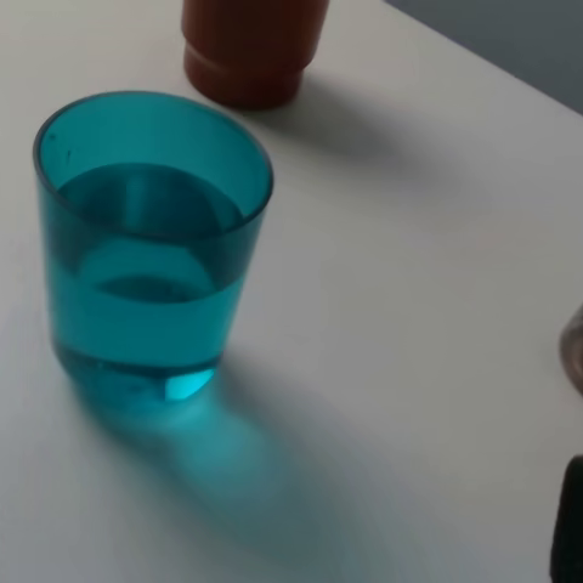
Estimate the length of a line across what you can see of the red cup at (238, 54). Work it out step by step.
True size: about 7.0 cm
Edges: (185, 54), (313, 54)
Size in pixels = 313 - 185 = 128 px
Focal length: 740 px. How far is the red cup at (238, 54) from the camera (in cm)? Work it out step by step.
Depth = focal length * true size / size in pixels = 740 * 7.0 / 128 = 40.5 cm
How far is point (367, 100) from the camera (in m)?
0.437
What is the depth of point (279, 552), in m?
0.247
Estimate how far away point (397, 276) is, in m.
0.345
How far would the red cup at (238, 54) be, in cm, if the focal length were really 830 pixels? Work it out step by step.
Depth = focal length * true size / size in pixels = 830 * 7.0 / 128 = 45.4 cm
